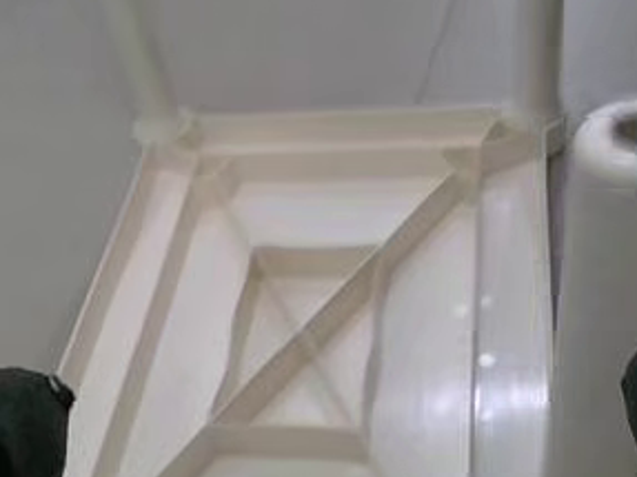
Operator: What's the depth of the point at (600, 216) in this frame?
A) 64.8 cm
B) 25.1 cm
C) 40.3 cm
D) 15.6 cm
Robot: B) 25.1 cm
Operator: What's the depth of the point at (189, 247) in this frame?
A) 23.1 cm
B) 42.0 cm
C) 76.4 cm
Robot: C) 76.4 cm
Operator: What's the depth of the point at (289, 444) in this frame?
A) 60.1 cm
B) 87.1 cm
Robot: A) 60.1 cm
